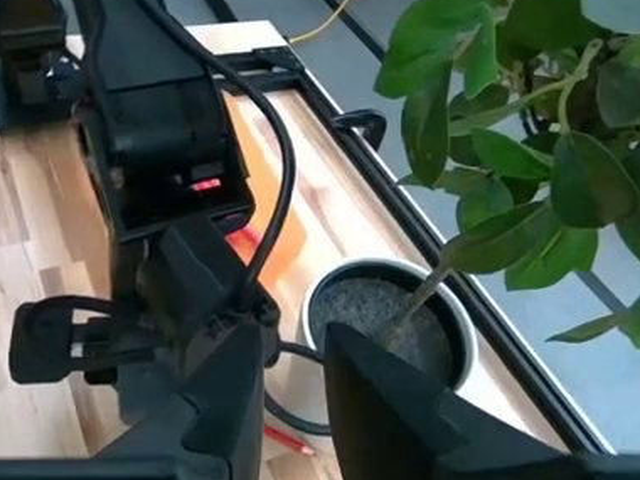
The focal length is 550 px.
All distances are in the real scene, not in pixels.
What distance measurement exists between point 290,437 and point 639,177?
0.369 meters

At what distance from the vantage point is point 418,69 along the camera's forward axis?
0.210 metres

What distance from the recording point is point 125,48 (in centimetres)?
28.7

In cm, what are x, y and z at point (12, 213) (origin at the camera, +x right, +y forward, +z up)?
(-33.1, 54.9, 3.0)

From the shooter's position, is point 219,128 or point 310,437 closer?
point 219,128

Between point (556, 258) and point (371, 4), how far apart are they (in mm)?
3002

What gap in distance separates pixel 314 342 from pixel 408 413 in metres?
0.322

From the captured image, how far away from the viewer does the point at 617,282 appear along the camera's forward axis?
2.025 metres

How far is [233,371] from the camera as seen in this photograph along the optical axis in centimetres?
8.0

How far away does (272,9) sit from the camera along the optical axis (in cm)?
264.8

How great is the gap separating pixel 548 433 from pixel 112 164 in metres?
0.475

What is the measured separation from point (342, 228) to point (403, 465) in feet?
1.932

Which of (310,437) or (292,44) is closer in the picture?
(310,437)

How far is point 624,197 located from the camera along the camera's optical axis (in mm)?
188

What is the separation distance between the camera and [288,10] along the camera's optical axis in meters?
2.676

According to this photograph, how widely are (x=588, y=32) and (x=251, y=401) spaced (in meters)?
0.172

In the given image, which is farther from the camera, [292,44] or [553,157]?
[292,44]

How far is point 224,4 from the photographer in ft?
8.185

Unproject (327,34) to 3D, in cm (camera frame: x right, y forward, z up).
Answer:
(2.7, 262.2, 97.2)

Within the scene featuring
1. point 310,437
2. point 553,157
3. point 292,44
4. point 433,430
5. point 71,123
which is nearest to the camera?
point 433,430

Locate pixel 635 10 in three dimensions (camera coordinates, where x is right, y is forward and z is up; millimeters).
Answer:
(75, 142, 55)

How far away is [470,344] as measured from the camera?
0.422 m

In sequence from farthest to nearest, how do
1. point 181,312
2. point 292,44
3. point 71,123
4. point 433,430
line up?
point 292,44, point 71,123, point 181,312, point 433,430
